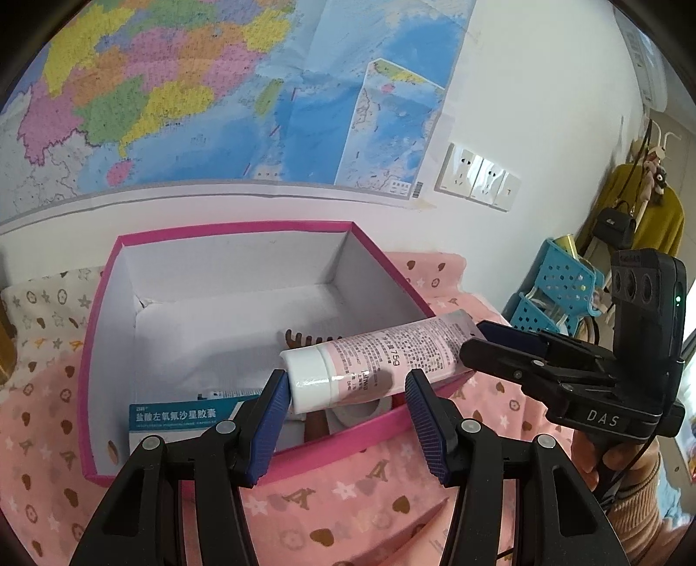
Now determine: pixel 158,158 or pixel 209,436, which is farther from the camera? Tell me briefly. Seen from the camera, of pixel 158,158 and pixel 209,436 the further one is pixel 158,158.
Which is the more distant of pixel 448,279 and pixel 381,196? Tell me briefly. As for pixel 448,279 and pixel 381,196, the farther away is pixel 448,279.
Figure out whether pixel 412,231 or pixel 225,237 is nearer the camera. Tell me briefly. In the comparison between pixel 225,237 and pixel 412,231, the closer to the camera is pixel 225,237.
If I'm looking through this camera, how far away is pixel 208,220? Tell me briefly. In camera coordinates, pixel 208,220 has a depth of 28.3 centimeters.
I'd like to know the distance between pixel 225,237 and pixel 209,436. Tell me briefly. Measured in 3D, the distance from pixel 225,237 to pixel 209,436 is 25.0 centimeters.
